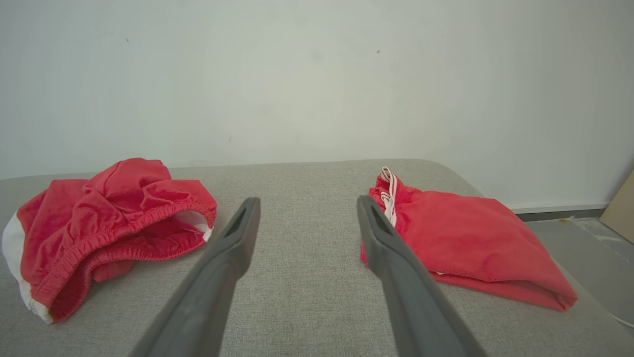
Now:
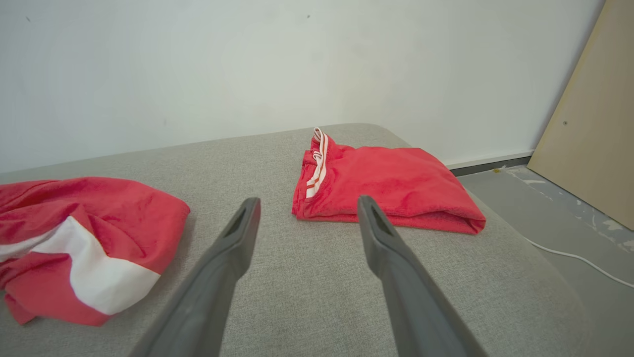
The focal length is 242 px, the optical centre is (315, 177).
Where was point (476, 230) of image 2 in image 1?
[564, 307]
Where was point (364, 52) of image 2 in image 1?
[430, 88]
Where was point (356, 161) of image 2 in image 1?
[428, 209]
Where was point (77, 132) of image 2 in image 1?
[153, 141]
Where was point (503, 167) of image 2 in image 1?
[571, 218]
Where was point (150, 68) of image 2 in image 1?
[226, 91]
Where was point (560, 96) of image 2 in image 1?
out of view
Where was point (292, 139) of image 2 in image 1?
[354, 172]
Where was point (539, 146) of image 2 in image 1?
[616, 199]
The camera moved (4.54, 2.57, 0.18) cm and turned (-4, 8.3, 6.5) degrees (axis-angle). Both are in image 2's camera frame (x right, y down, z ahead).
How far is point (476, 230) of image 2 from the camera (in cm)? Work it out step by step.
Same point in image 1: (564, 307)
Lens distortion: too large to triangulate
Depth ~ 26.6 cm
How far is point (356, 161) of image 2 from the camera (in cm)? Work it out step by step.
Same point in image 1: (428, 209)
Lens distortion: small
With the camera's turn undone = (428, 209) rotated by (4, -8.3, -6.5) degrees = (389, 180)
Disparity in x = 389 - 356 = 33 px
Pixels from centre = 389 - 315 = 74 px
Depth = (focal length * move right - pixels from centre * move ahead) / disparity = (242 * 4.54 - 74 * 0.18) / 33 = (1098.68 - 13.32) / 33 = 1085.36 / 33 = 32.9 cm
